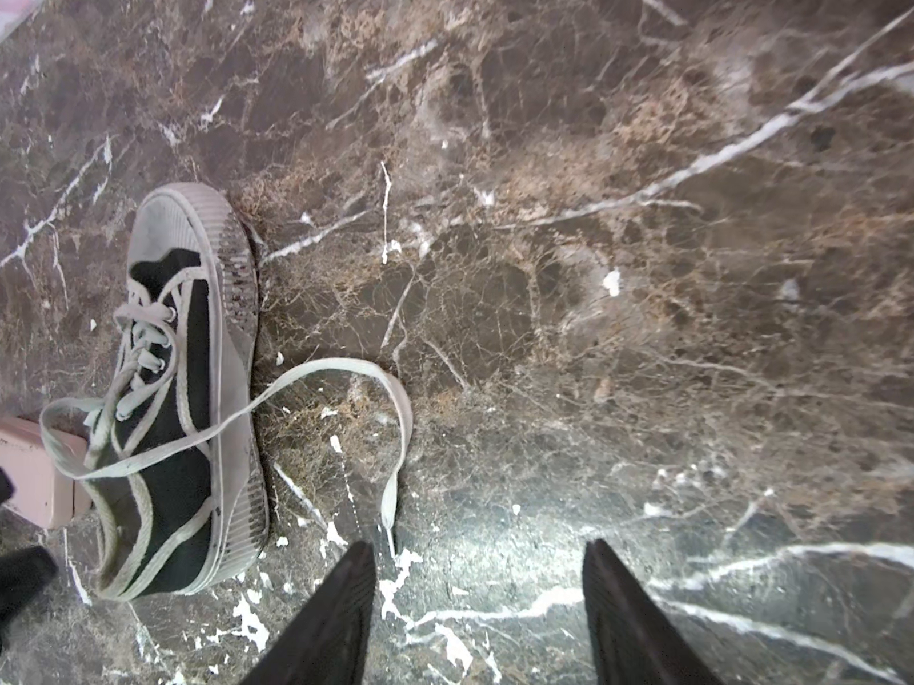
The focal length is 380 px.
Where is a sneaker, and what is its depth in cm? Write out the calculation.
Position in the image: (168, 472)
Edge pixels: (182, 183), (252, 563)
Size in pixels = √((252 − 182)² + (563 − 183)²) = 386 px
Real size ≈ 23.6 cm
Depth = focal length × real size ÷ size in pixels = 380 × 23.6 ÷ 386 = 23.2 cm
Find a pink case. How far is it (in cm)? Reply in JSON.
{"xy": [51, 498], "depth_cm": 33.1}
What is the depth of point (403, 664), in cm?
23.6
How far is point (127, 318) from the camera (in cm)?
25.6
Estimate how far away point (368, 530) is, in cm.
24.1
